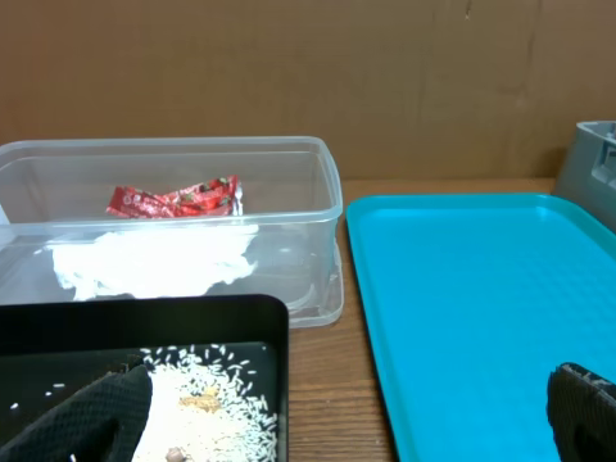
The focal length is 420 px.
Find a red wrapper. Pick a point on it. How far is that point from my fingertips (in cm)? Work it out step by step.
Where the fingertips would meet: pixel (346, 379), depth ~ 9.5 cm
Red wrapper: pixel (209, 198), depth ~ 45.0 cm
Ahead = object depth - fingertip depth = 45.0 - 9.5 = 35.5 cm
Right of the fingertips ~ -15.2 cm
Down from the fingertips ~ -7.0 cm
Straight-line distance = sqrt(ahead**2 + right**2 + down**2) = sqrt(35.5**2 + (-15.2)**2 + (-7.0)**2) = 39.2 cm
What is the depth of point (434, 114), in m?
0.595
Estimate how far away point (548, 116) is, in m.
0.617
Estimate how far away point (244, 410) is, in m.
0.275
